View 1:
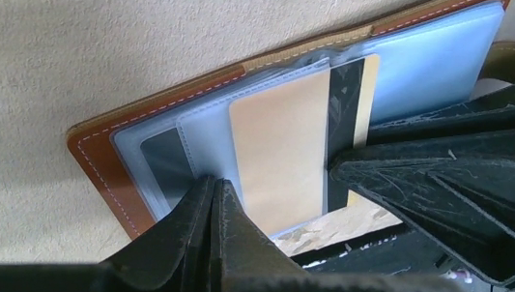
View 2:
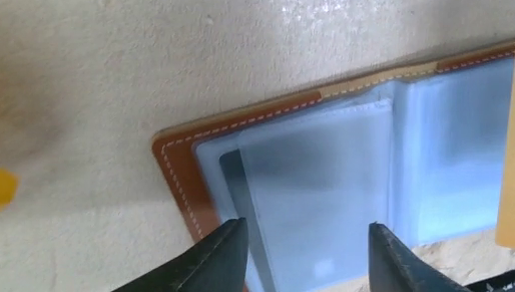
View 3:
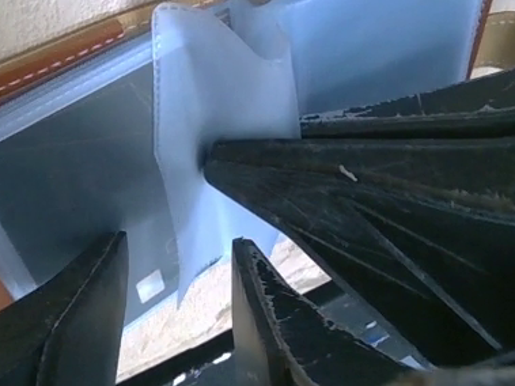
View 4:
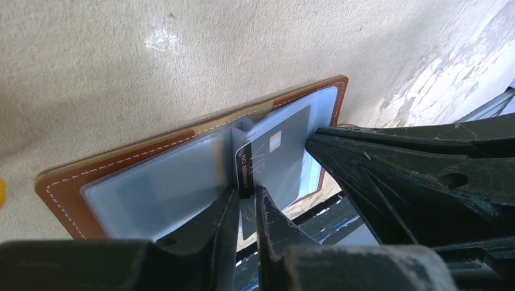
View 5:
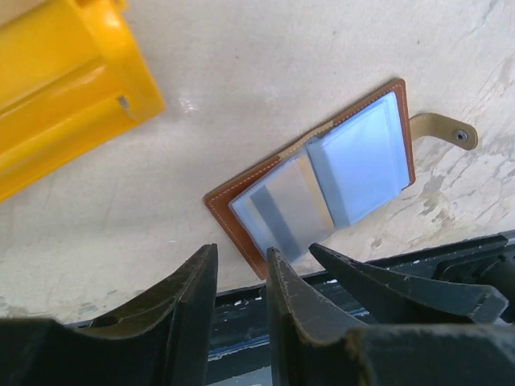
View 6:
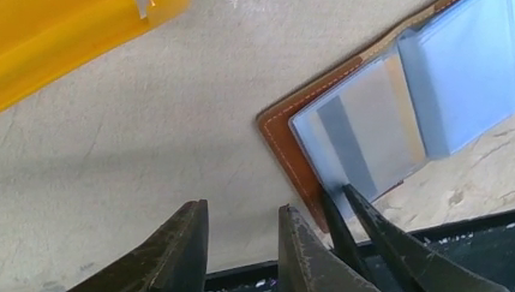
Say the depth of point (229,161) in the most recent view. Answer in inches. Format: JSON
{"answer_in": 9.8}
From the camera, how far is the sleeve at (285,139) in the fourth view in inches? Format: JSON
{"answer_in": 5.8}
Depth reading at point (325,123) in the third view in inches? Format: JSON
{"answer_in": 5.5}
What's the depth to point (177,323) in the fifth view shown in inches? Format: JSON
{"answer_in": 2.9}
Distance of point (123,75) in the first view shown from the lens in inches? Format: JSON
{"answer_in": 4.4}
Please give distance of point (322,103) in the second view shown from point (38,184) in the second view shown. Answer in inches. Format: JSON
{"answer_in": 3.7}
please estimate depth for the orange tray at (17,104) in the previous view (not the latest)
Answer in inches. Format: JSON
{"answer_in": 6.1}
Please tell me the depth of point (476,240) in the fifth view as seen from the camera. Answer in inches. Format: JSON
{"answer_in": 17.4}
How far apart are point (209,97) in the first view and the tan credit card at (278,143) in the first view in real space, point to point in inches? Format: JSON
{"answer_in": 1.4}
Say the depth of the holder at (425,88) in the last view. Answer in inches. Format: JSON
{"answer_in": 10.3}
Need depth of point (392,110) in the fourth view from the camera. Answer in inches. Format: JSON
{"answer_in": 9.2}
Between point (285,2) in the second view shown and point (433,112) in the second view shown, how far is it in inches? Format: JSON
{"answer_in": 2.8}
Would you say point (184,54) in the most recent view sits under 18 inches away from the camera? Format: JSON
{"answer": true}
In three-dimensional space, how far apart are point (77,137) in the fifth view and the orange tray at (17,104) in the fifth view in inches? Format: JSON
{"answer_in": 1.7}
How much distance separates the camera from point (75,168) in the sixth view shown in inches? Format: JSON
{"answer_in": 8.6}
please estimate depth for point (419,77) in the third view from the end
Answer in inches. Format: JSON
{"answer_in": 8.9}
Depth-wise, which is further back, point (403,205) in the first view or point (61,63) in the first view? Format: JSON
{"answer": "point (403,205) in the first view"}
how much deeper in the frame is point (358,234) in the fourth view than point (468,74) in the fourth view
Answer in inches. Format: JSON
{"answer_in": 4.3}
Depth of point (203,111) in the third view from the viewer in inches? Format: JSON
{"answer_in": 5.4}
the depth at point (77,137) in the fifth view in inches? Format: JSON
{"answer_in": 5.4}
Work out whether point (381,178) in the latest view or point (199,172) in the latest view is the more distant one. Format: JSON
{"answer": "point (381,178) in the latest view"}
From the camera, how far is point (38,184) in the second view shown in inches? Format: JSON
{"answer_in": 5.8}
